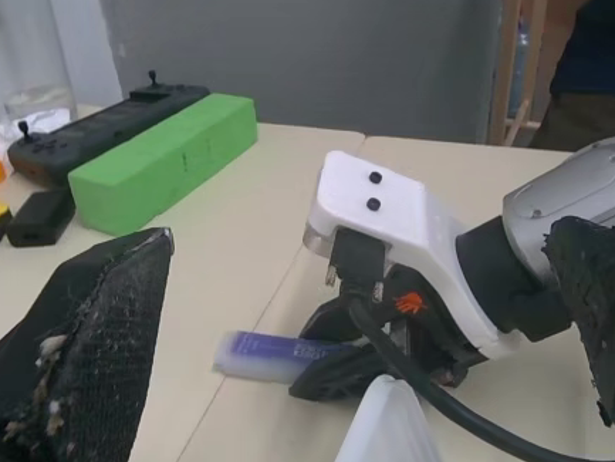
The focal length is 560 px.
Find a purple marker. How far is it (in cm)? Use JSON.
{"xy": [264, 351], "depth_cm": 31.5}
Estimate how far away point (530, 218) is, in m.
0.219
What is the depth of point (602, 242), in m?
0.086
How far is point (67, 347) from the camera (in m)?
0.063
